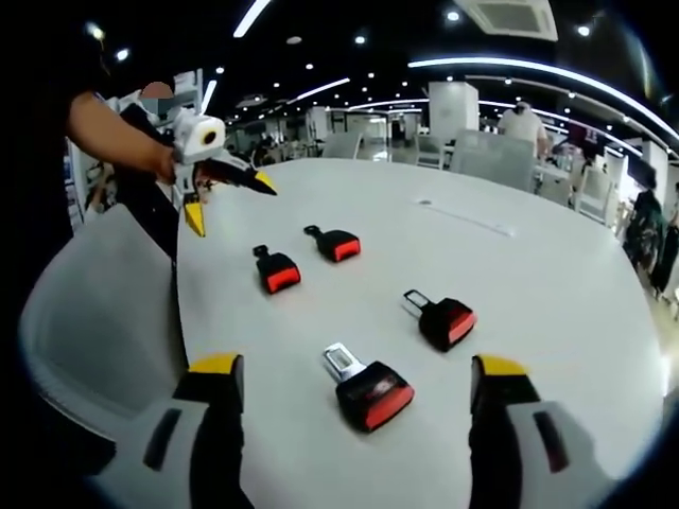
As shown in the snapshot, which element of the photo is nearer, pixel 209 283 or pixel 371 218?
pixel 209 283

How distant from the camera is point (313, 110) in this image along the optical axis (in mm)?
5235

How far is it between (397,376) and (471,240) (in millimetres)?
332

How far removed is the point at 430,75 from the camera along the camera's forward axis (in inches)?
146.90

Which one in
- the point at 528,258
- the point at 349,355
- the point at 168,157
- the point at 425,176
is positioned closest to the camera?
the point at 349,355

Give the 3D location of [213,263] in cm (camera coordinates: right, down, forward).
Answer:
(-25.0, 0.7, 36.6)

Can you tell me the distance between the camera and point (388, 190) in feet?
2.254

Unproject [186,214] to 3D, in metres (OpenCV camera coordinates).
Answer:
(-0.211, -0.059, 0.234)

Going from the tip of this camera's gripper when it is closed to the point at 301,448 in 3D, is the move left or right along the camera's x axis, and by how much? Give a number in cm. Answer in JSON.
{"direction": "left", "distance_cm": 3.9}

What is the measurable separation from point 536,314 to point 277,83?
6217mm

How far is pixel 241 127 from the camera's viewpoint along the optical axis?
5.249 meters

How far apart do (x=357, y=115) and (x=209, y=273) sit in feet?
20.815

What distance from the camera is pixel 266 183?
322 millimetres

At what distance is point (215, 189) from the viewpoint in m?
1.046

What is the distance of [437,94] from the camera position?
364.2 centimetres

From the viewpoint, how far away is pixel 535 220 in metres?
0.475

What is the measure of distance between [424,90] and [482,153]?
216.18 inches

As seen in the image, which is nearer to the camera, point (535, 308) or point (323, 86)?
point (535, 308)

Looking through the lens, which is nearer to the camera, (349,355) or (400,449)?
(400,449)

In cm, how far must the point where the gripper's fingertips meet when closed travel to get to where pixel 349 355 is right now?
8.1

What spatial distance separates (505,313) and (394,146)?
5.900 m

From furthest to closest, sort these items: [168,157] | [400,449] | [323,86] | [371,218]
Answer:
1. [323,86]
2. [371,218]
3. [168,157]
4. [400,449]

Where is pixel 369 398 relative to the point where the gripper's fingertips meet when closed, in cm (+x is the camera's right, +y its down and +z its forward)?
(1.2, 3.7, 1.2)

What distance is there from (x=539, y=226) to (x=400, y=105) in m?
6.338

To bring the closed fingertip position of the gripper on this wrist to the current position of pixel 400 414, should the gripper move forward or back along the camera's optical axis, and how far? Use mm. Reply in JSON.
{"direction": "forward", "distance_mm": 21}

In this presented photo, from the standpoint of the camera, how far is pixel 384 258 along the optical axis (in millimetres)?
347

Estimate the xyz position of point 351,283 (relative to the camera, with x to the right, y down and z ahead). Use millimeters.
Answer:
(6, 32, 298)
